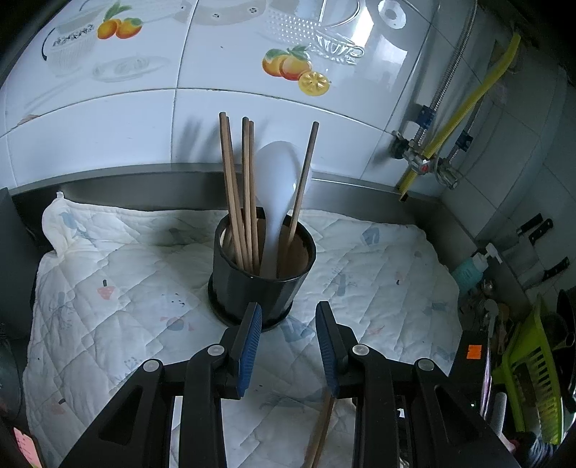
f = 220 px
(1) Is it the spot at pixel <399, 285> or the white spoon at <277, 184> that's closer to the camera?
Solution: the white spoon at <277, 184>
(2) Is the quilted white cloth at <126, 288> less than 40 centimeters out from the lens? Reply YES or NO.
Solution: YES
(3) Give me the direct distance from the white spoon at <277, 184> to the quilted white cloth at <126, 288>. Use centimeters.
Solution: 23.9 centimeters
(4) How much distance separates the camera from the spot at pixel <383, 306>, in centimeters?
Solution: 34.7 centimeters
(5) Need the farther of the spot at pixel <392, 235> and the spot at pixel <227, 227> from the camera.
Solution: the spot at pixel <392, 235>
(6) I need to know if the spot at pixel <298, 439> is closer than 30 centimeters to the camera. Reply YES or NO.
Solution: YES
